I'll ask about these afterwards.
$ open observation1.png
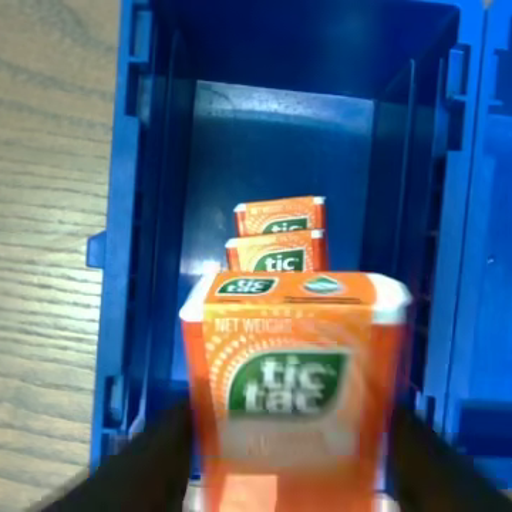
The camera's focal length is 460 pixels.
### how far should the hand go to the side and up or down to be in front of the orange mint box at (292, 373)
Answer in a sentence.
Correction is 0.2 centimetres right and 1.9 centimetres up.

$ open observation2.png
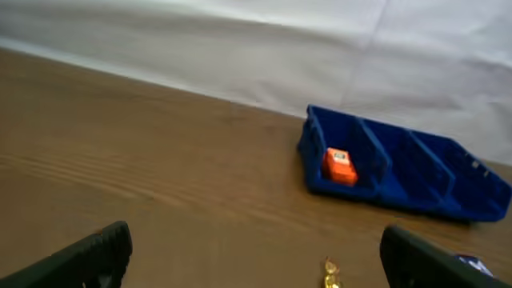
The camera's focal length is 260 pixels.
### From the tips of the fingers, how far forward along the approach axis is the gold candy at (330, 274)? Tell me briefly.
13.0 centimetres or so.

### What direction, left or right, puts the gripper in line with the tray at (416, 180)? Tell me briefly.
Confirmed: right.

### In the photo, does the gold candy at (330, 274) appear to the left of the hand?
no

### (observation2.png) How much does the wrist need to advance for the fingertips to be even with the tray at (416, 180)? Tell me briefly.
30.2 centimetres from the fingertips.

